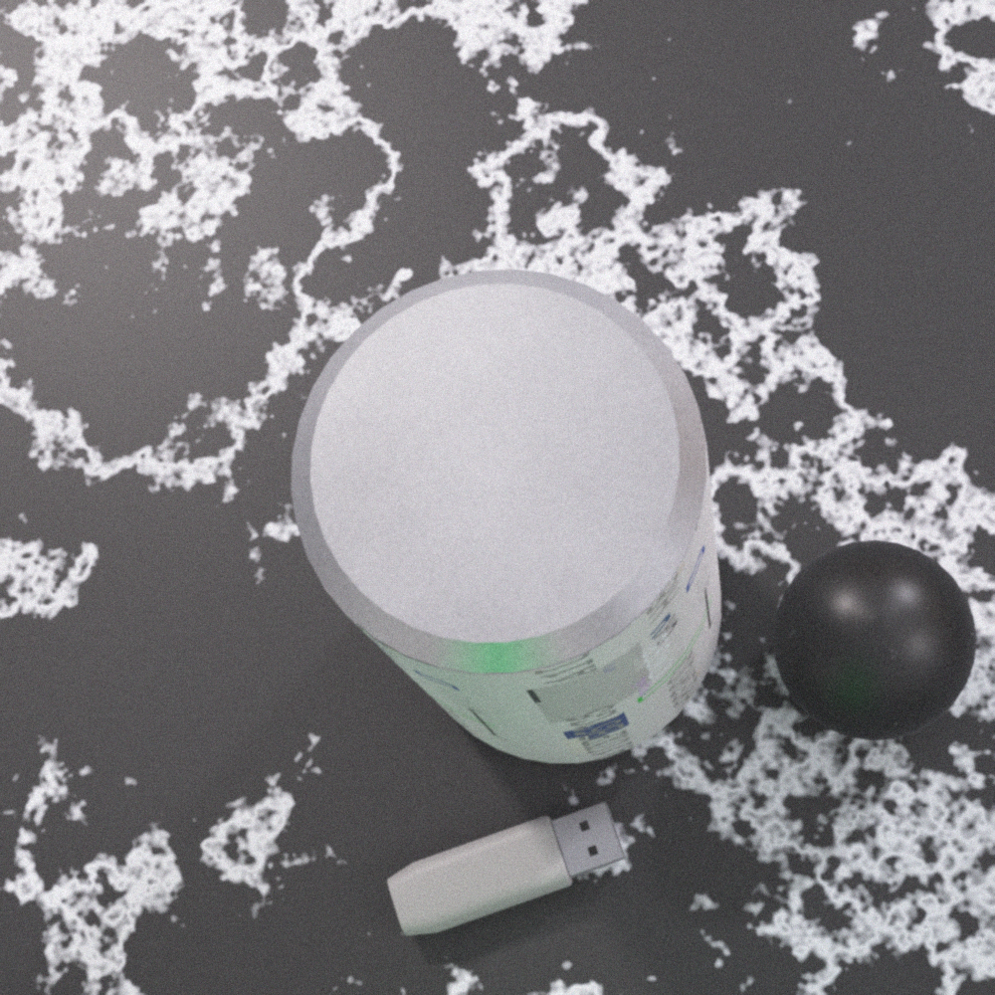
the point at (928, 590) vs the point at (572, 134) nearer camera: The point at (928, 590)
real distance the can at (517, 509) to the USB stick at (502, 870): 123 mm
the can at (517, 509) distance to camera: 307 mm
